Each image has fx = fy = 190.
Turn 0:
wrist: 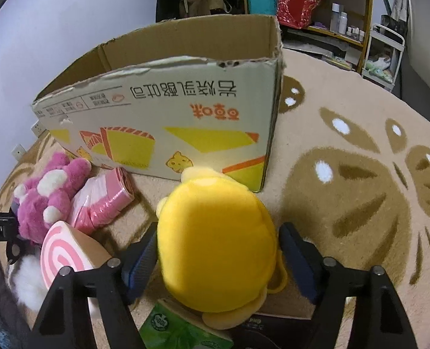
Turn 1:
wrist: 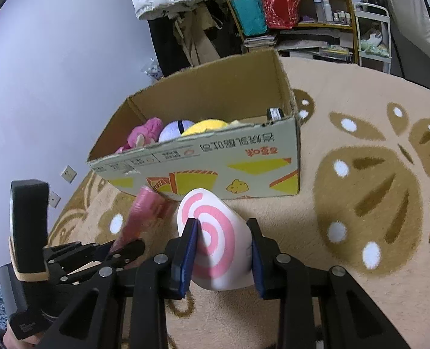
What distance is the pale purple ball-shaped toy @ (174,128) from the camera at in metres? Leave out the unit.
0.259
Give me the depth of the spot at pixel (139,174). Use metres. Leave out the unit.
0.195
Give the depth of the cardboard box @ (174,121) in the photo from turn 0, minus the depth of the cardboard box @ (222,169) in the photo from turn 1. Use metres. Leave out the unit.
-0.064
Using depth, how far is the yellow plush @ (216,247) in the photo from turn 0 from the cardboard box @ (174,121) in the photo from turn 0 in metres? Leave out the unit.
0.075
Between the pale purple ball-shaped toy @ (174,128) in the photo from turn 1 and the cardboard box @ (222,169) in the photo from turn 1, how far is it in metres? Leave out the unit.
0.128
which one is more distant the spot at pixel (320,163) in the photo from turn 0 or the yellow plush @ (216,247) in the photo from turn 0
spot at pixel (320,163) in the photo from turn 0
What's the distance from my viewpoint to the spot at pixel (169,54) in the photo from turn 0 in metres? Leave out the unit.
0.196
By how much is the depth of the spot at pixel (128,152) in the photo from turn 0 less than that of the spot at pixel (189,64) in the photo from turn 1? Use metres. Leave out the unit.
0.899
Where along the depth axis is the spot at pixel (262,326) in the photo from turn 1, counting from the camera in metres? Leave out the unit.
0.125
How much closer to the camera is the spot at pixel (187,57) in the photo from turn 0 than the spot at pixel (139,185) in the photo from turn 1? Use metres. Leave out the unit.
0.152
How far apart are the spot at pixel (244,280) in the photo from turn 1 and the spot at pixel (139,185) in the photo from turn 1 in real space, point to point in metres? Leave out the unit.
0.174
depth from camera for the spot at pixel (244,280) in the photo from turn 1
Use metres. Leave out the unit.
0.097
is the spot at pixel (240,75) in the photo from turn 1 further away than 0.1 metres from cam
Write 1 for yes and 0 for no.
1
